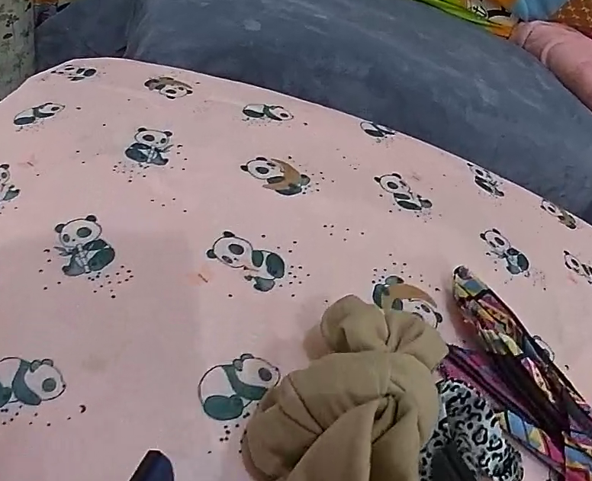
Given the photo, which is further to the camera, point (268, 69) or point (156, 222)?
point (268, 69)

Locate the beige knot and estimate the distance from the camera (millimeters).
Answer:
(337, 444), 107 millimeters

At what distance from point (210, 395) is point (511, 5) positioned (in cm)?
94.9

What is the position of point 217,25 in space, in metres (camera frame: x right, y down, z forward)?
(-0.074, -0.209, 0.413)

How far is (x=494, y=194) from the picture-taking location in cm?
31.6

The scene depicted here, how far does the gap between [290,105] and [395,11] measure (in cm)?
46.5

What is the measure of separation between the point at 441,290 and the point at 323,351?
0.078m

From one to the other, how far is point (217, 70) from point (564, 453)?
37.9 centimetres

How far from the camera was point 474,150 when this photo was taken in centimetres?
49.7

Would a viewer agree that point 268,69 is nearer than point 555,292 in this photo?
No

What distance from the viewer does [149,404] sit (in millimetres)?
151

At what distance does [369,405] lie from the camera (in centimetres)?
11.7

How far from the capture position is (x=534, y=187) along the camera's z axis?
559 millimetres

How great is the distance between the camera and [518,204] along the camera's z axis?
31.7cm

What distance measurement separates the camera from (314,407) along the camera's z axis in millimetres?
130

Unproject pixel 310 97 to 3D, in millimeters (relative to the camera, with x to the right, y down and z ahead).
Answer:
(13, -132, 419)

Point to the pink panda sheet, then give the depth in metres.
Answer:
(54, 308), 0.168 metres

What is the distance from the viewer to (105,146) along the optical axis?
0.812 feet

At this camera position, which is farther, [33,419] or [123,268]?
[123,268]
